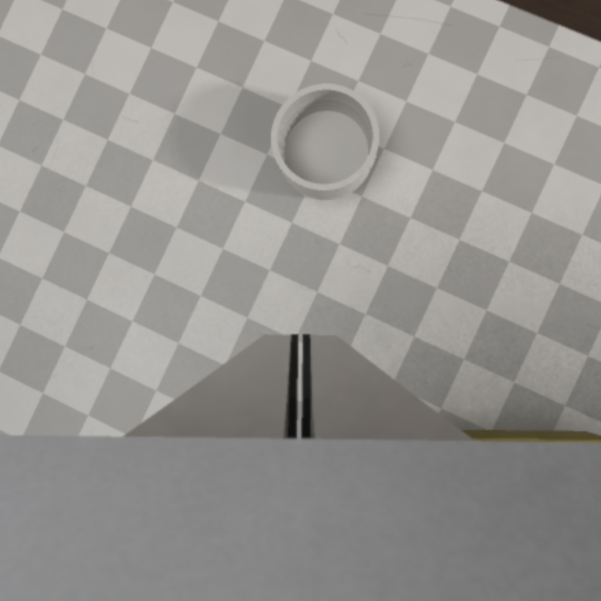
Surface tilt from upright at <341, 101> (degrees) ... 4
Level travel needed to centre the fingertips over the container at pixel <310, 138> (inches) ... 4.3
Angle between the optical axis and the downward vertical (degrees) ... 7
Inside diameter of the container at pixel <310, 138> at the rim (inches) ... 1.8
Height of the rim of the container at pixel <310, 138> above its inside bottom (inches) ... 0.8
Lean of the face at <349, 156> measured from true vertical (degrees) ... 90
